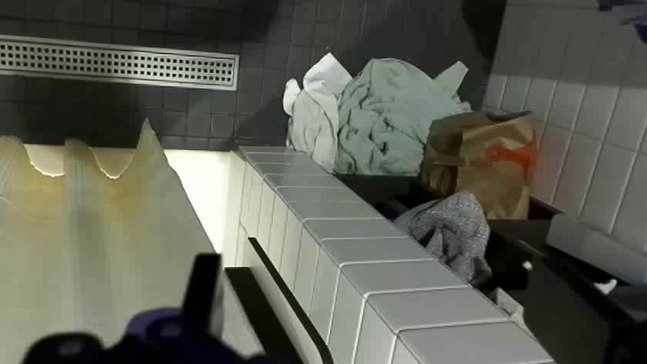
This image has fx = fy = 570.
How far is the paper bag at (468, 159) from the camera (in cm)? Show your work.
Actual span ≈ 22.2 cm
Edges: (425, 153), (532, 169)
Apparent span = √((532 − 425)² + (169 − 153)²) = 108 px
Distance = focal length × actual span ÷ apparent span = 570 × 22.2 ÷ 108 = 117.2 cm
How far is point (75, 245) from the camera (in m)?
0.726
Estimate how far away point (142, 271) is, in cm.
71.3
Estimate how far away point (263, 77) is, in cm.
123.8
